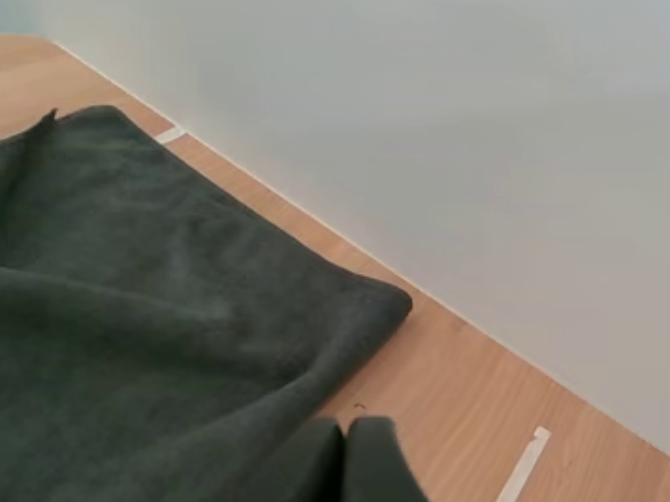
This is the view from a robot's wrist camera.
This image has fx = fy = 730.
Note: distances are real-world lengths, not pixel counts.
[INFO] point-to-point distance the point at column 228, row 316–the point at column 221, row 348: 0.034m
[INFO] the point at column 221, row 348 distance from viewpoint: 0.554m
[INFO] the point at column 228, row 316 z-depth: 0.580m
